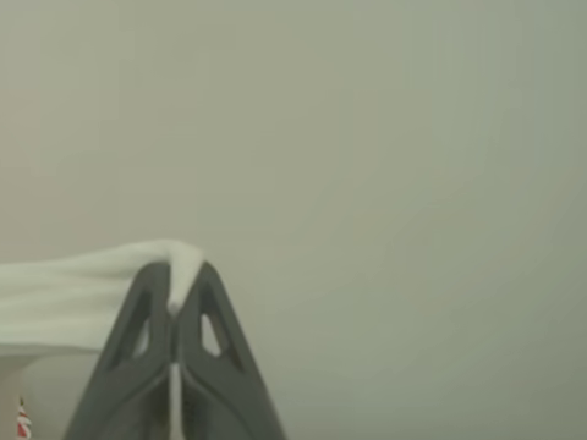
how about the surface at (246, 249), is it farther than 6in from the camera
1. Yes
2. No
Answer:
1
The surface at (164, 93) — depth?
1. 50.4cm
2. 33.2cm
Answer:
2
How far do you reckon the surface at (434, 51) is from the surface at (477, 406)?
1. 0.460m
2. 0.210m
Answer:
2
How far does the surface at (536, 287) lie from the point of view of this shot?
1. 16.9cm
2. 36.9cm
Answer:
2
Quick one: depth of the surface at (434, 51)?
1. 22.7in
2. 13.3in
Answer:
2
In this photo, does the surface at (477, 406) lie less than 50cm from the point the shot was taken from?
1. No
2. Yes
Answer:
2
